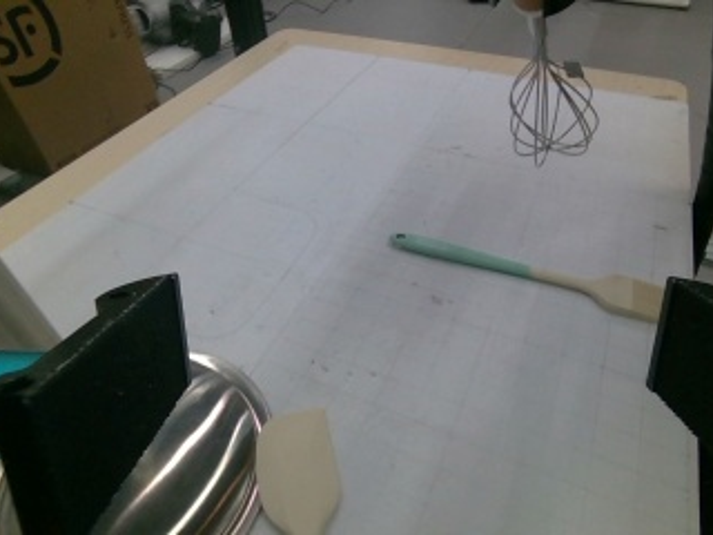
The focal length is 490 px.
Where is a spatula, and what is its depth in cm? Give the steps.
Pixel: (295, 462)
Edge pixels: (260, 482), (334, 468)
Size in the image = sqrt((334 - 260)**2 + (482 - 468)**2) = 75 px
Physical size ~ 3.9 cm
Depth = focal length * physical size / size in the image = 490 * 3.9 / 75 = 25.5 cm
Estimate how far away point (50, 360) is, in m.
0.06
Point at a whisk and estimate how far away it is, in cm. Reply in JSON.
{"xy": [555, 119], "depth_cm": 51.2}
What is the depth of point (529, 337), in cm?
31.3
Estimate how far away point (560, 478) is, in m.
0.25
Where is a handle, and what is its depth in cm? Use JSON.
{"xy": [431, 248], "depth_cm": 36.7}
